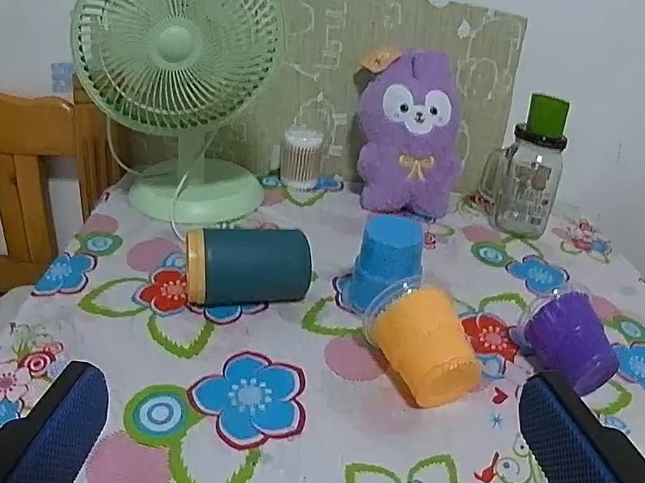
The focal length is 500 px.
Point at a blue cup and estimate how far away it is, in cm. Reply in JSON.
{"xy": [388, 259], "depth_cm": 41.0}
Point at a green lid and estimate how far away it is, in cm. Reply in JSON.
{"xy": [545, 117], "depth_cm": 55.8}
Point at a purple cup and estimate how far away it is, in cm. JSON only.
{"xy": [563, 332], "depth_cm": 36.2}
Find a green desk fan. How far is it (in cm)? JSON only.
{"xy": [177, 23], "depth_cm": 42.4}
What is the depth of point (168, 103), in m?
0.469
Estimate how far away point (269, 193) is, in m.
0.667
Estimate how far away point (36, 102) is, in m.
0.621
